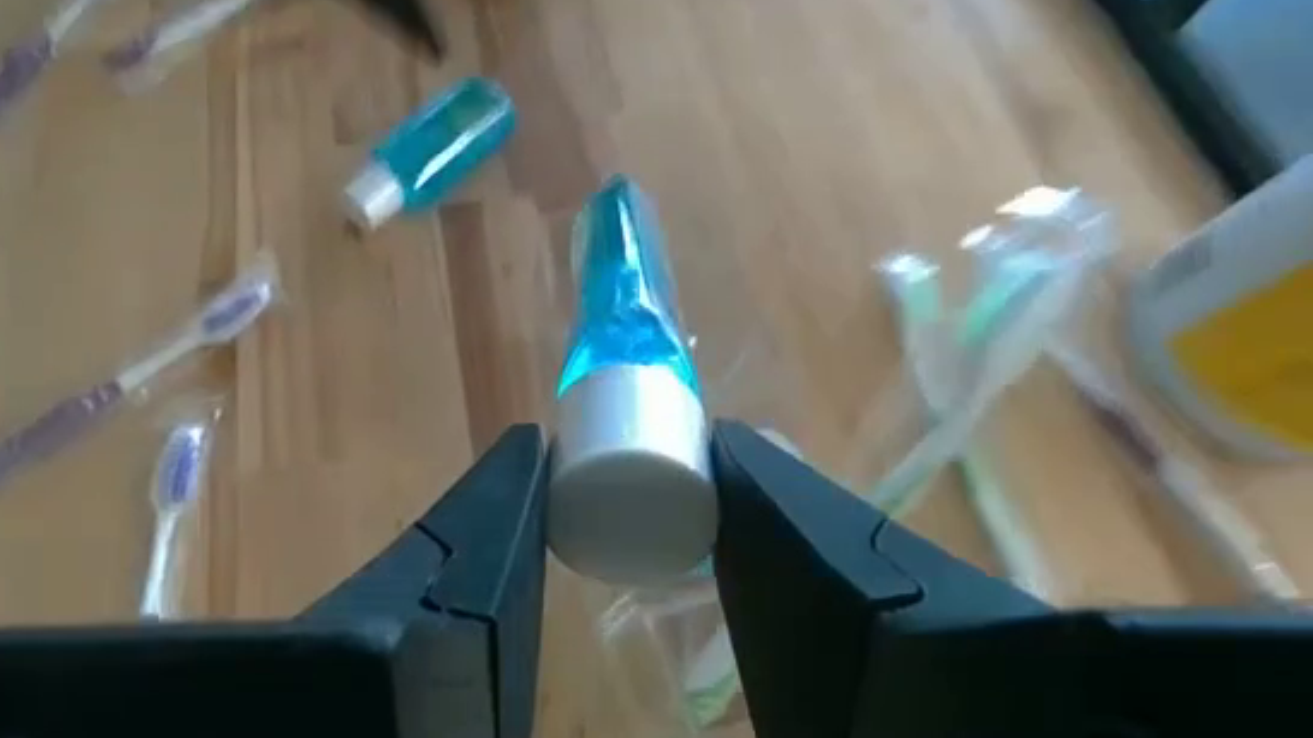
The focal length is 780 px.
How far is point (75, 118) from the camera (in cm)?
35.2
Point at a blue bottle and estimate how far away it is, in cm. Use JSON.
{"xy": [455, 133], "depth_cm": 35.2}
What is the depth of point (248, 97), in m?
0.368
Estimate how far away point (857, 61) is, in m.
0.424
